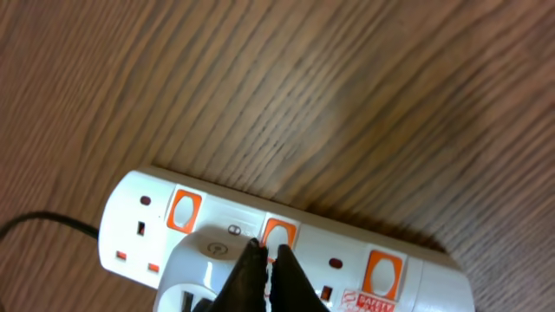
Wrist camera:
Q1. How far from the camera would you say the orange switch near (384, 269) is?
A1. About 13.6 cm.

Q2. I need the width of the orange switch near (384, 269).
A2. About 1.6 cm.

